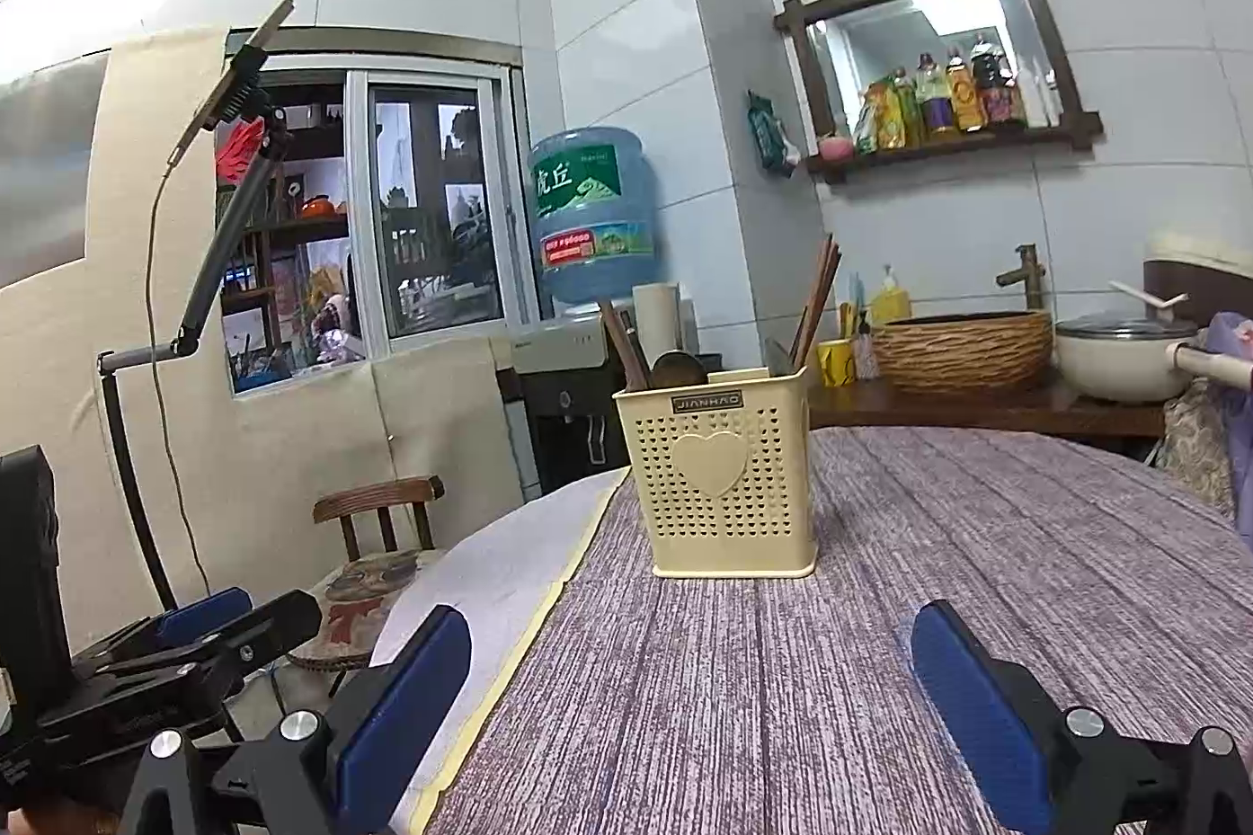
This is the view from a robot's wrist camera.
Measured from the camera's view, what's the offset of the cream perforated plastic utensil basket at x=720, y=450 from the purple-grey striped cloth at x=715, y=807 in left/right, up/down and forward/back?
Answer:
Right by 0.011 meters; up by 0.156 meters; forward by 0.191 meters
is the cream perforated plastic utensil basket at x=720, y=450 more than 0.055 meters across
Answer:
Yes
